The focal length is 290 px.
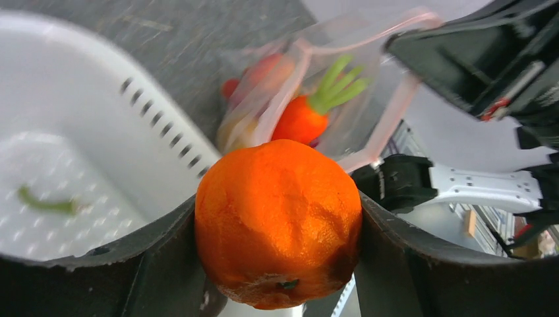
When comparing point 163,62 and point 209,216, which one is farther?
point 163,62

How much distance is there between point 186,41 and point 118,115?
0.794ft

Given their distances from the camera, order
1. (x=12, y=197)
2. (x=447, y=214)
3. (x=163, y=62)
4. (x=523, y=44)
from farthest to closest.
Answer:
(x=447, y=214) → (x=163, y=62) → (x=12, y=197) → (x=523, y=44)

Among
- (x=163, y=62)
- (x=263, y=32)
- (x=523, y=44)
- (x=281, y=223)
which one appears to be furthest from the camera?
(x=263, y=32)

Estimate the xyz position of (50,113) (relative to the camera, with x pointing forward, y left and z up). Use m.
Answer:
(0.269, 0.223, 0.043)

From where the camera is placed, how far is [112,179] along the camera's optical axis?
31.8 centimetres

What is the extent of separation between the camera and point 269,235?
0.289 ft

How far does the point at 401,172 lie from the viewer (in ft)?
1.407

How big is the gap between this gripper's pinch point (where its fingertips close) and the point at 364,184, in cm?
37.4

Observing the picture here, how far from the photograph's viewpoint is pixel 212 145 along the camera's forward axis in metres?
0.414

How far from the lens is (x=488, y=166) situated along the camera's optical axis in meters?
0.693

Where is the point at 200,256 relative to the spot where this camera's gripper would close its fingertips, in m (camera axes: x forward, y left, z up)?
(-0.045, 0.028, -0.017)

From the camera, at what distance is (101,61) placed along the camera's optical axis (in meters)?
0.222

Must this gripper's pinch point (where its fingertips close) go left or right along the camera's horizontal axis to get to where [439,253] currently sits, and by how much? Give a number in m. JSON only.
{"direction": "right", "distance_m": 0.039}

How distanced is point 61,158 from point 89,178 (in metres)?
0.034

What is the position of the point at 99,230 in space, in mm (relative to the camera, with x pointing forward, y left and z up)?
(303, 198, -76)

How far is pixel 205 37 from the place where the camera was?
46.6 cm

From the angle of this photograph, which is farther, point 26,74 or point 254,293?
point 26,74

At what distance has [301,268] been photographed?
89 mm

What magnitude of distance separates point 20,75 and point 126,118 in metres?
0.076

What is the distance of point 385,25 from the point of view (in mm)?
200

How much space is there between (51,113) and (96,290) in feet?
0.960

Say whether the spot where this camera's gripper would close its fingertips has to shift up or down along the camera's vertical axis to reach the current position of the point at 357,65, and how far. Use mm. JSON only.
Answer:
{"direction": "up", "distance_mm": 92}

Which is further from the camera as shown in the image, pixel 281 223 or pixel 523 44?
pixel 523 44

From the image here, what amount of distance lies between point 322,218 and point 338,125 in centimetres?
19.0

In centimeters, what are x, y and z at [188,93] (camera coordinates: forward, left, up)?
(41.8, 14.0, 9.7)

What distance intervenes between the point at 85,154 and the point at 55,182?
3.9 cm
